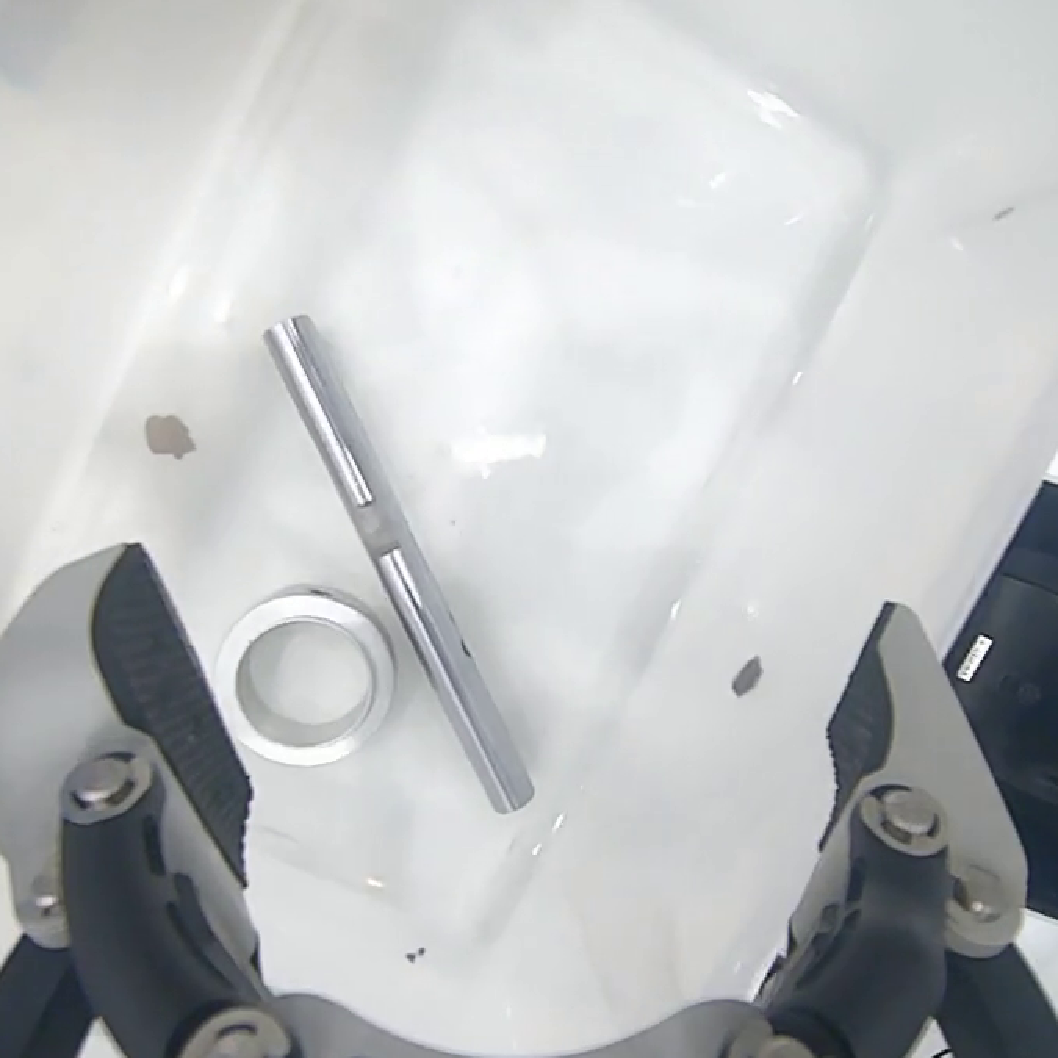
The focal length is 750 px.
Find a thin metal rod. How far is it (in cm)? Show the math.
Pixel: (396, 562)
Edges: (285, 321), (515, 809)
Size in the image = √((515 - 285)² + (809 - 321)²) = 539 px
Physical size ≈ 15.7 cm
Distance = focal length · physical size / size in the image = 750 · 15.7 / 539 = 21.8 cm
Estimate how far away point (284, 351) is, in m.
0.202
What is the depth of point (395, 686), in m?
0.224
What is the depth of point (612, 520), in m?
0.226
